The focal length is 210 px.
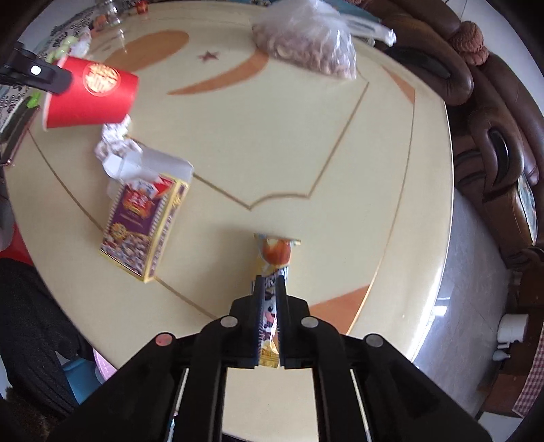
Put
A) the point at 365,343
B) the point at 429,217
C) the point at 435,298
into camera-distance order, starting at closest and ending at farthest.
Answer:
1. the point at 365,343
2. the point at 435,298
3. the point at 429,217

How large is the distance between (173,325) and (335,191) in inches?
8.02

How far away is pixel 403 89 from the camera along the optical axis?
292mm

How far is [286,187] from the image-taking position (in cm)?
20.0

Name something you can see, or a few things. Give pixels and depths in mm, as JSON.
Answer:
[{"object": "purple card box", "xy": [142, 228], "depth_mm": 143}, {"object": "crumpled white tissue", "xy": [114, 139], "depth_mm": 171}, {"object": "yellow snack wrapper", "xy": [273, 258], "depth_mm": 152}, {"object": "cream table", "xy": [272, 136], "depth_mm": 213}]

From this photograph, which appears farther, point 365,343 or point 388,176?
point 388,176

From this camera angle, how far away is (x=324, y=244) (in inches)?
7.54

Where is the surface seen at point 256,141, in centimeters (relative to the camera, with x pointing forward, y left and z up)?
(20.8, 1.3, 9.4)

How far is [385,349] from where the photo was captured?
0.194ft

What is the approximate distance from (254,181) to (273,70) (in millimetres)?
195

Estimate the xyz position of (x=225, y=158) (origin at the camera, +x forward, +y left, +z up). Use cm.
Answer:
(19.9, 4.4, 7.1)

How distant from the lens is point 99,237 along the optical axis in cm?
16.3

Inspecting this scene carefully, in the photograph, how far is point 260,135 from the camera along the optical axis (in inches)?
8.31

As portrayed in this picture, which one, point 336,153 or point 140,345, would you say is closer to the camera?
point 140,345

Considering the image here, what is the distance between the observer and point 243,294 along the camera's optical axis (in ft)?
0.565

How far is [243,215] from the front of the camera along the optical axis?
0.188 m

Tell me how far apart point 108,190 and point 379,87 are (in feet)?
1.432

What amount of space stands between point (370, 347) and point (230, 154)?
20.0 centimetres
